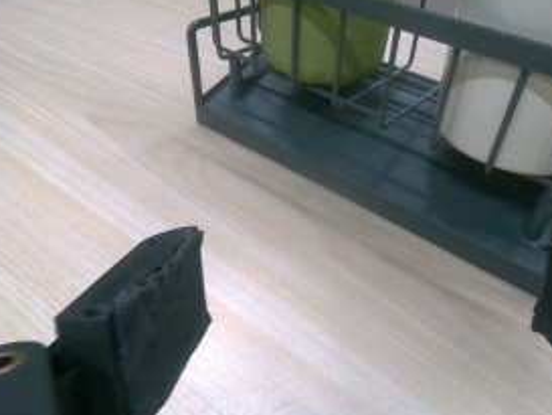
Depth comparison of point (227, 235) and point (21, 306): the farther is point (227, 235).
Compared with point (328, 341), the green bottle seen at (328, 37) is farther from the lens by 1.5 inches.
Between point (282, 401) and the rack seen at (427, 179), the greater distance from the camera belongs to the rack seen at (427, 179).
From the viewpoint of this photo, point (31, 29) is 16.2 inches away.
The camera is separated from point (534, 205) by 7.8 inches.
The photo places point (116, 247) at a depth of 8.4 inches.
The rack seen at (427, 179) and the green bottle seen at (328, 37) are 3.4 inches apart.
